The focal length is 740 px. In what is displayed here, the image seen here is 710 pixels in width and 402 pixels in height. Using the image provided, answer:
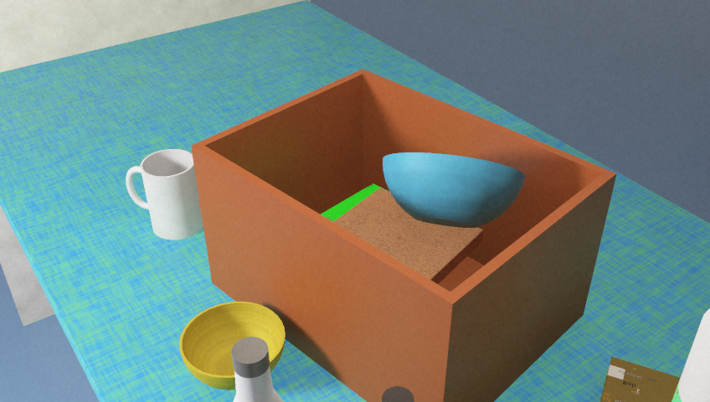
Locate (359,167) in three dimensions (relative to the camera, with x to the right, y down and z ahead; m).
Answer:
(0.007, -0.052, 1.140)

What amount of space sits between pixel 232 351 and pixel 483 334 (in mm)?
270

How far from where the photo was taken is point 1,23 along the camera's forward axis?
5.021 ft

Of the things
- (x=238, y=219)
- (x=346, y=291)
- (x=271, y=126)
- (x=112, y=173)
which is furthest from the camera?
(x=112, y=173)

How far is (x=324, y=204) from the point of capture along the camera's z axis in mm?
1114

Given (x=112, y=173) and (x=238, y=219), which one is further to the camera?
(x=112, y=173)

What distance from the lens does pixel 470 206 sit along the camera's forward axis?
82.7 cm

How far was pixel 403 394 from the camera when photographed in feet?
2.269

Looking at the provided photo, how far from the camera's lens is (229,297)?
0.995 meters

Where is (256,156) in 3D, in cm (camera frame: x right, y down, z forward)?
(-12.9, -5.9, 96.6)

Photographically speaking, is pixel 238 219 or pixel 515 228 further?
pixel 515 228

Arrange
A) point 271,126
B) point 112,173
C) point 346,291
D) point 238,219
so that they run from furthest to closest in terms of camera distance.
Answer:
point 112,173 > point 271,126 > point 238,219 > point 346,291

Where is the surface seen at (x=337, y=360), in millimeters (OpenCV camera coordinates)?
(-20, 185, 859)

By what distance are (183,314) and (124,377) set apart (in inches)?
4.65

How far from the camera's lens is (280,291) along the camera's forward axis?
88.7cm

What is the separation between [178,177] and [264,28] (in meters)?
0.817

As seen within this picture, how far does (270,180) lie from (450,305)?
0.412 m

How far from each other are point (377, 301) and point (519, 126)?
2.394 feet

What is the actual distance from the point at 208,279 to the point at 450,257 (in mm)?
355

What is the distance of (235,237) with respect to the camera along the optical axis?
0.911 meters

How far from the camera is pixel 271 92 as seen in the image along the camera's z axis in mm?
1493

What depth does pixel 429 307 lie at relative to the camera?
690mm

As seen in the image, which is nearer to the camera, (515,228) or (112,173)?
(515,228)
